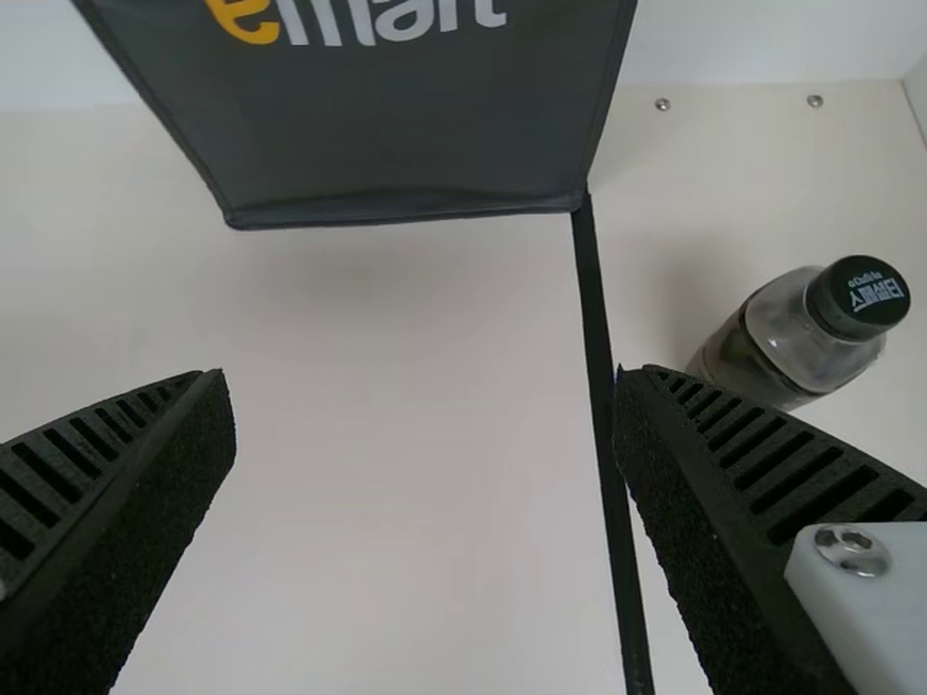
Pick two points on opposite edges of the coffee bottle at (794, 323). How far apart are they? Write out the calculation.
Real span ≈ 6.6 cm
Edge pixels: (759, 288), (851, 380)
Span in the image = √((851 - 759)² + (380 - 288)²) = 130 px
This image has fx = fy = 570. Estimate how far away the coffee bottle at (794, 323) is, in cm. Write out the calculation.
Depth = focal length × real span / span in the image = 570 × 6.6 / 130 = 28.9 cm
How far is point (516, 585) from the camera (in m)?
0.37
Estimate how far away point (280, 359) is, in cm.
43.0
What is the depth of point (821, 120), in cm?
50.9
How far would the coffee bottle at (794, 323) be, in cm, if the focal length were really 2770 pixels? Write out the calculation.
Depth = focal length × real span / span in the image = 2770 × 6.6 / 130 = 140.6 cm
